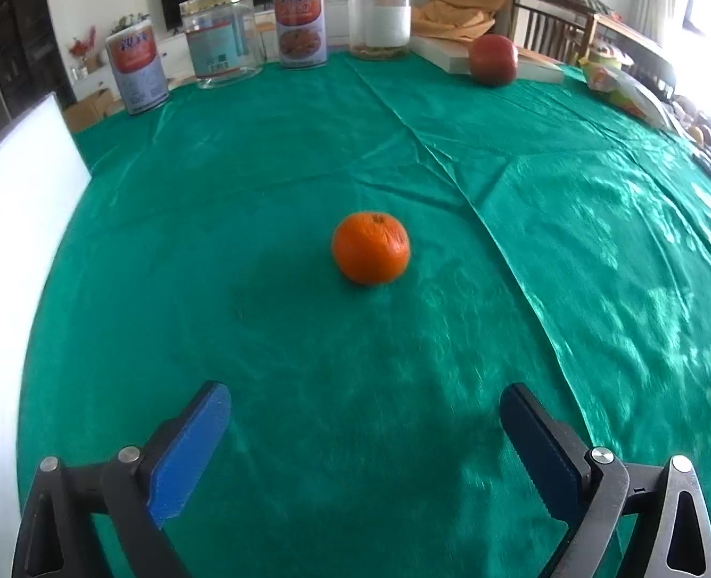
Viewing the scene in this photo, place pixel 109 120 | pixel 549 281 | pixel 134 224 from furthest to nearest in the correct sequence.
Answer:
pixel 109 120 → pixel 134 224 → pixel 549 281

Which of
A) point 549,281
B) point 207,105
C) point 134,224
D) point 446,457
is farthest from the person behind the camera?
point 207,105

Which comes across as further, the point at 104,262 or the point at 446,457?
the point at 104,262

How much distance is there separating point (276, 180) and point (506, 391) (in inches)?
6.82

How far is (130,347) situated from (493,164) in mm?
247

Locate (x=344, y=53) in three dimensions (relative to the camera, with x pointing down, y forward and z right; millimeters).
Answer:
(-338, 383, -18)

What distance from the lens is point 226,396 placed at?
0.113 metres

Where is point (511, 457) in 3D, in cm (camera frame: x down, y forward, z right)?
(6.3, 10.1, 5.8)

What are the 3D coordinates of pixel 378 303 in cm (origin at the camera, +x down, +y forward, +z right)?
(0.6, 14.2, 1.0)

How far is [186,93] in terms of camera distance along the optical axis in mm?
329

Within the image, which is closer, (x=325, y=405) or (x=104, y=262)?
(x=325, y=405)

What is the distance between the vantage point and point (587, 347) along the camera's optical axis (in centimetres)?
12.4

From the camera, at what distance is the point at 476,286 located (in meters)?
0.146

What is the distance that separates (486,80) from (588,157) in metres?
0.153

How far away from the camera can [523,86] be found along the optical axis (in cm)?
32.2

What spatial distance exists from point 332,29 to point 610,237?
1.457ft

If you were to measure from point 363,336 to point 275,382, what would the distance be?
0.131 ft

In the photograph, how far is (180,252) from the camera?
164 millimetres

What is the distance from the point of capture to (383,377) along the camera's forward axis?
0.403 feet

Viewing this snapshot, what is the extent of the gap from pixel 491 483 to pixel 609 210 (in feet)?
0.670

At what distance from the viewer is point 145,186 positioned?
8.11 inches

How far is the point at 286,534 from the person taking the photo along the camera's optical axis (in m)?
0.089

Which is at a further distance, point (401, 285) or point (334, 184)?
point (334, 184)
